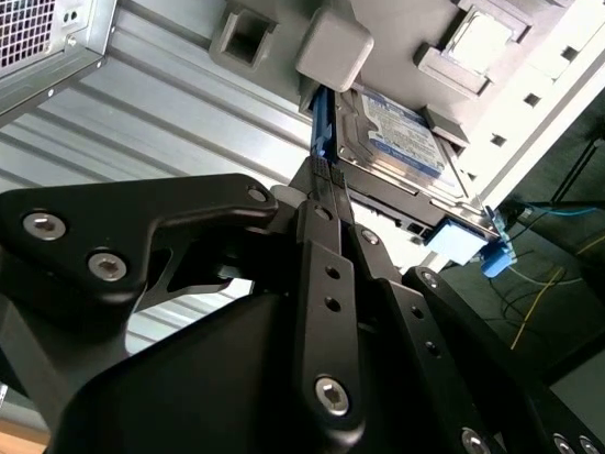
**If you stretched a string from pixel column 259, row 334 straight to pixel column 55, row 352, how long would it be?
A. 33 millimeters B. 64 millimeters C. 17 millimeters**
A.

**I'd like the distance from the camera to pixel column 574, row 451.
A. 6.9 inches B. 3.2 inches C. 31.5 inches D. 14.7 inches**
B.

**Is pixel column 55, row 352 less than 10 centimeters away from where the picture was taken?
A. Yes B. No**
A.

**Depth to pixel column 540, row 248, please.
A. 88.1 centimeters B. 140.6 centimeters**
B.

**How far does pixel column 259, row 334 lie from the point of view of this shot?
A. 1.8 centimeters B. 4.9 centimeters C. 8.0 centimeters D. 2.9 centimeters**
C.

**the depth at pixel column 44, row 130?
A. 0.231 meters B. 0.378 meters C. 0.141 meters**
B.

